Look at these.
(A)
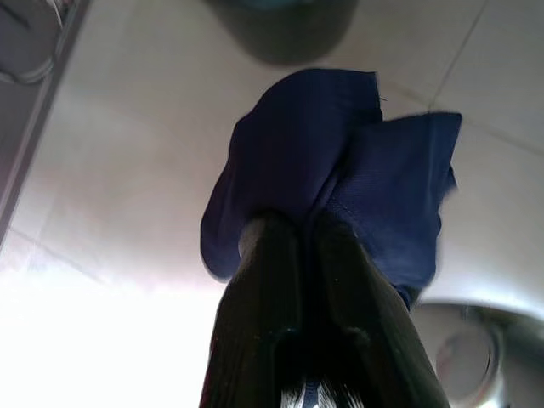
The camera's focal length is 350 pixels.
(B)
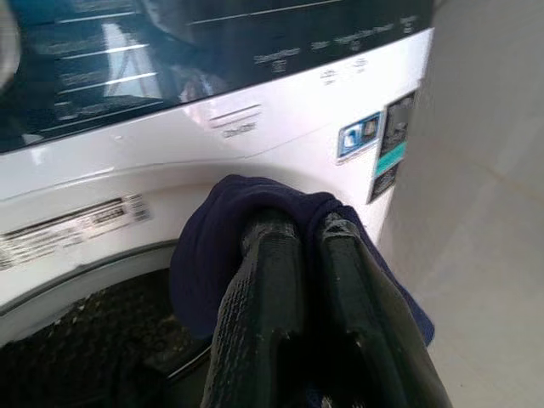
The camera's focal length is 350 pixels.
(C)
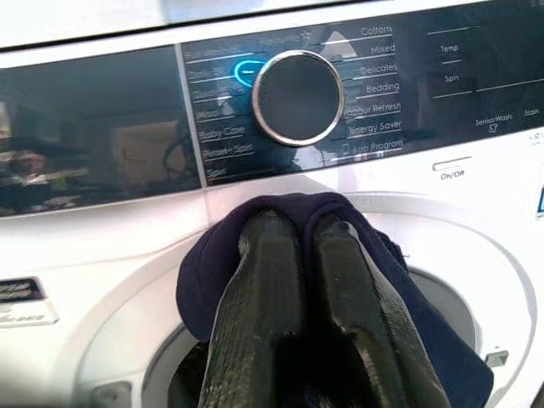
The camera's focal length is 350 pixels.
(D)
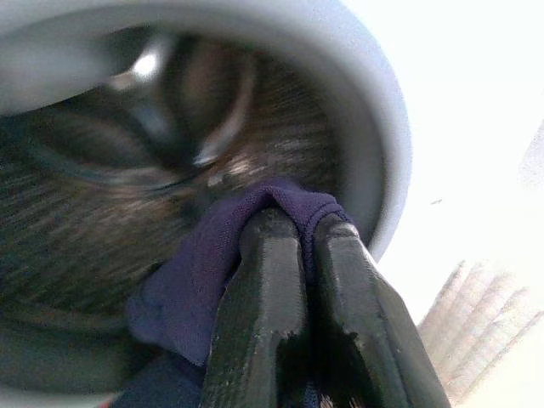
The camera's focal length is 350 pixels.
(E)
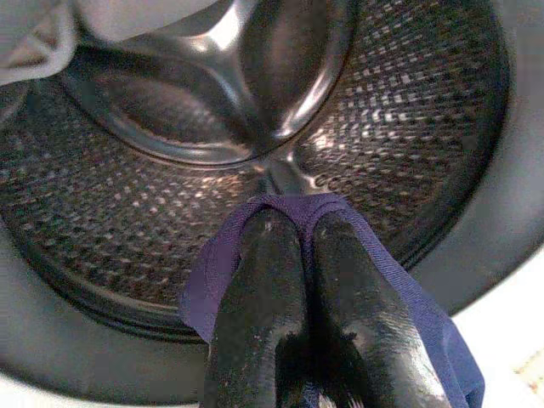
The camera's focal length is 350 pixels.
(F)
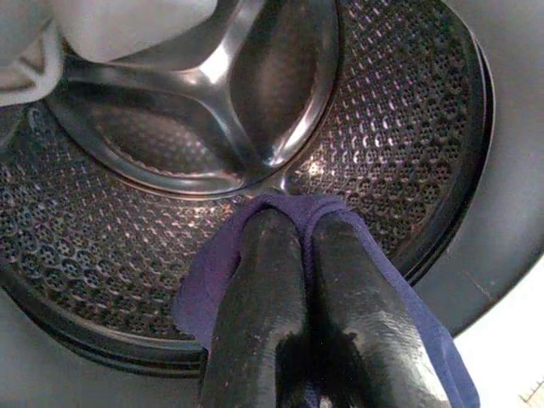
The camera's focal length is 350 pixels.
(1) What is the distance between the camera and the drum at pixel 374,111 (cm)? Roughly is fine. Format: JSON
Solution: {"value_cm": 46}
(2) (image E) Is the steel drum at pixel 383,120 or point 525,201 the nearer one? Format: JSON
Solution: {"value": "point 525,201"}
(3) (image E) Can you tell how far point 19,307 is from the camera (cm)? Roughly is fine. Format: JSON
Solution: {"value_cm": 17}
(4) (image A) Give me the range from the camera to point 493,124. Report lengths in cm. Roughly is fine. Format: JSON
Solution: {"value_cm": 57}
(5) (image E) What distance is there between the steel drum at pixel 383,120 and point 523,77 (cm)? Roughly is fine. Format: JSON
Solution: {"value_cm": 21}
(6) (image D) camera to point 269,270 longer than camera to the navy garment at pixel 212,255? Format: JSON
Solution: {"value": false}
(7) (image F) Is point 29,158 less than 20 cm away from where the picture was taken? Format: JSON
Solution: {"value": false}
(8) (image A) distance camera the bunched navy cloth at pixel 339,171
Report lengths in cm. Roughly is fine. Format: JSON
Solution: {"value_cm": 10}
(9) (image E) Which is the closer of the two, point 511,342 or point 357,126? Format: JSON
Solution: {"value": "point 511,342"}
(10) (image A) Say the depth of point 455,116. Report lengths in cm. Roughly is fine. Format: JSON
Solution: {"value_cm": 13}
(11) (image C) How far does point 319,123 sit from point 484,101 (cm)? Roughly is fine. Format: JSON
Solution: {"value_cm": 11}
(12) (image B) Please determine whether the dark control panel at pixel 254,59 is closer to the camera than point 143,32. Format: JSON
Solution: {"value": false}
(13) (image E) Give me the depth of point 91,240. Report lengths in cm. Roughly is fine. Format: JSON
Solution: {"value_cm": 33}
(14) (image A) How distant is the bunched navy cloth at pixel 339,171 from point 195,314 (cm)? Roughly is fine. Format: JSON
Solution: {"value_cm": 62}
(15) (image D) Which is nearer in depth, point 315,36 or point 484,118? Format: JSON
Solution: {"value": "point 315,36"}
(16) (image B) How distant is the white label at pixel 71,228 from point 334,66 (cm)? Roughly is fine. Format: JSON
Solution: {"value_cm": 18}
